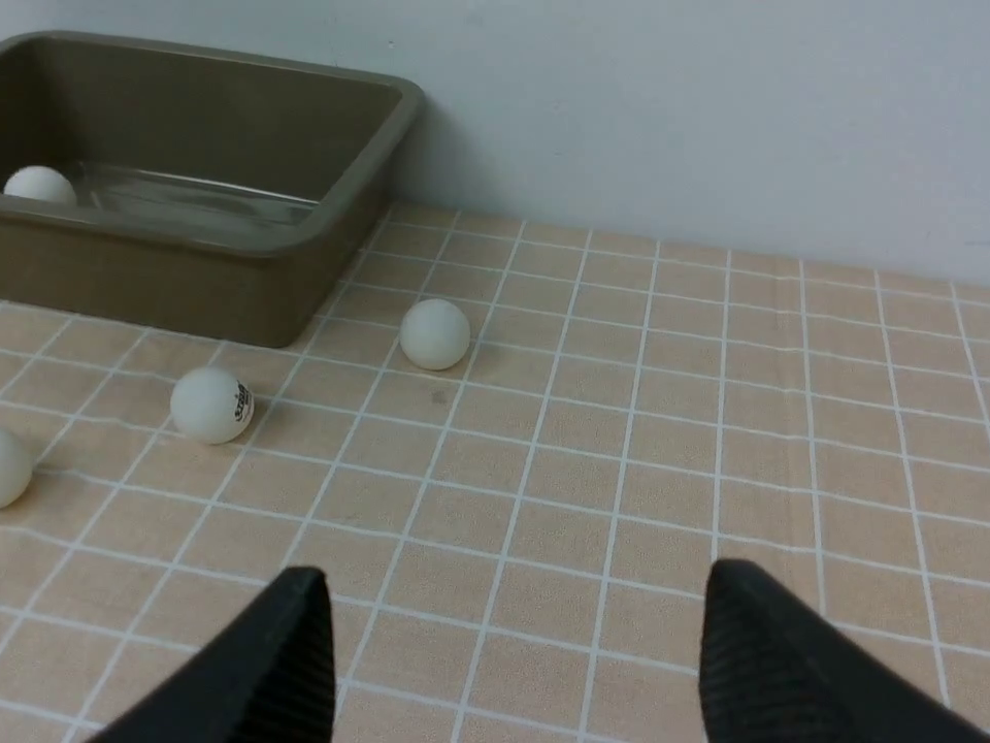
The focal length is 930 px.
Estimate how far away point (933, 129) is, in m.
0.564
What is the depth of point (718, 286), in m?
0.609
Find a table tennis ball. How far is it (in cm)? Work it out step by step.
Pixel: (209, 395)
Opposite edges: (182, 378), (238, 435)
Span in the image = √((238 − 182)² + (435 − 378)²) = 80 px
Actual span ≈ 3.9 cm
Distance = focal length × actual span ÷ span in the image = 930 × 3.9 ÷ 80 = 45.3 cm
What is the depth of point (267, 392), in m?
0.516
